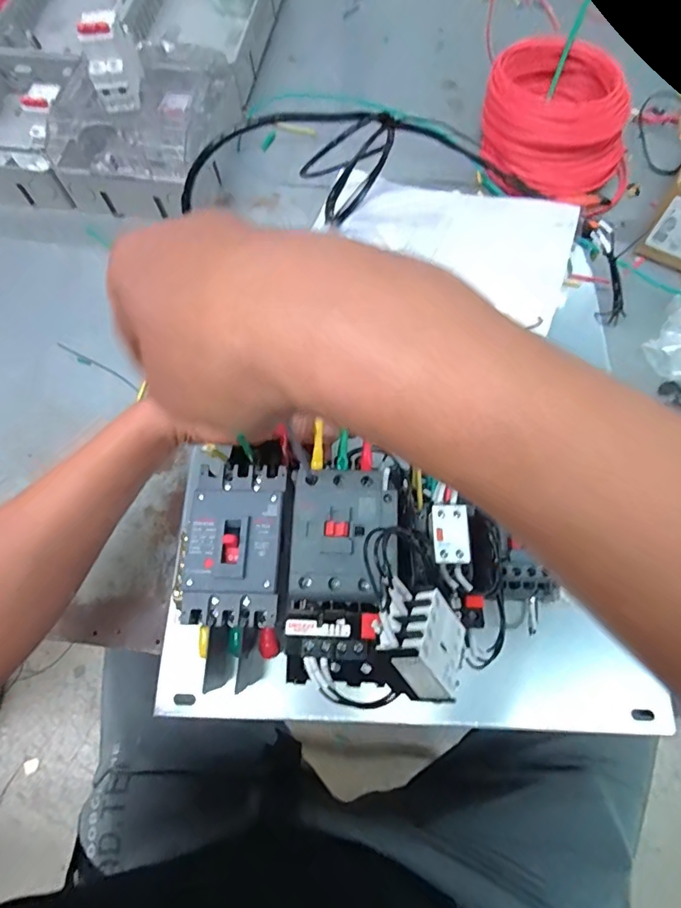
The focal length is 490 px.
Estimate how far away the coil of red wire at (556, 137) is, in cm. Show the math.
Opposite edges: (556, 36), (556, 201)
True size ≈ 20.5 cm
Size in pixels = 201 - 36 = 165 px
Depth = focal length * true size / size in pixels = 490 * 20.5 / 165 = 60.9 cm
